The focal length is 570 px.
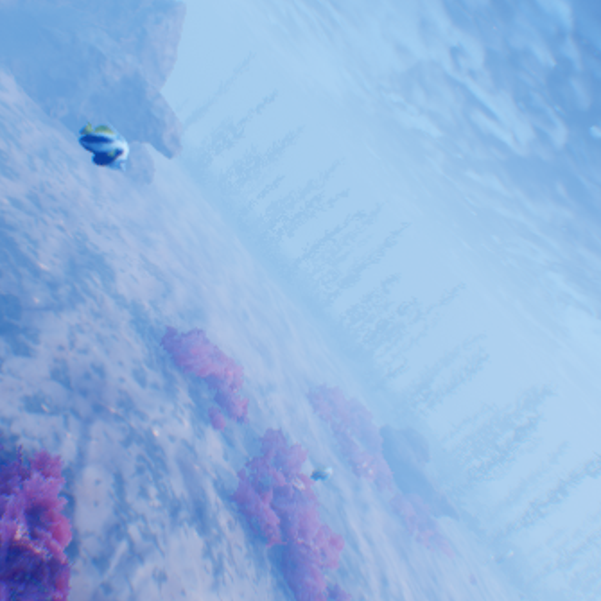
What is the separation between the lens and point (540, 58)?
1744cm

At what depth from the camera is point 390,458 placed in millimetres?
23880

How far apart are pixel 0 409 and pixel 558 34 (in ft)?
53.7

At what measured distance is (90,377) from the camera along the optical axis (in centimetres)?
941

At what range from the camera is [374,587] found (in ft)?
45.5

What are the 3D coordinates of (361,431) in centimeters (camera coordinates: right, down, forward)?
(229, 503, 2355)

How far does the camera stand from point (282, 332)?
2540 cm

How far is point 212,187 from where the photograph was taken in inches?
1531

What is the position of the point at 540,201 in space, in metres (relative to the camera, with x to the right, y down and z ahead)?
(11.08, -4.73, 27.37)

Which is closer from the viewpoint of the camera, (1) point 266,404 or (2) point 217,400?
(2) point 217,400

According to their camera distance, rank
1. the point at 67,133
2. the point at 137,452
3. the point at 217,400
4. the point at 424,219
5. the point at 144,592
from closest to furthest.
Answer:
the point at 144,592 < the point at 137,452 < the point at 217,400 < the point at 67,133 < the point at 424,219

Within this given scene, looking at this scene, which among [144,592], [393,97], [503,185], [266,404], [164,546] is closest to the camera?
[144,592]

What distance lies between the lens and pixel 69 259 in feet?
38.4

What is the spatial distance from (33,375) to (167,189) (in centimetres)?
1905

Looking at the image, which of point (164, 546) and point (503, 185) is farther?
point (503, 185)

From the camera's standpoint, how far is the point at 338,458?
18.9 m

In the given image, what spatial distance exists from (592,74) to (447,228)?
126 ft

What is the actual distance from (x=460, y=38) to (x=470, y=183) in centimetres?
1518

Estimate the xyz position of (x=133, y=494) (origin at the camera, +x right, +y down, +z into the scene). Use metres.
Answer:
(-2.40, 2.71, 8.30)

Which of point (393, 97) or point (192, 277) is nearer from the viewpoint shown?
point (192, 277)

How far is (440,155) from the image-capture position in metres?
36.0

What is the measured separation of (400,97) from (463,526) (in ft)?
76.3

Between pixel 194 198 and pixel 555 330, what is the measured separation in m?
32.1
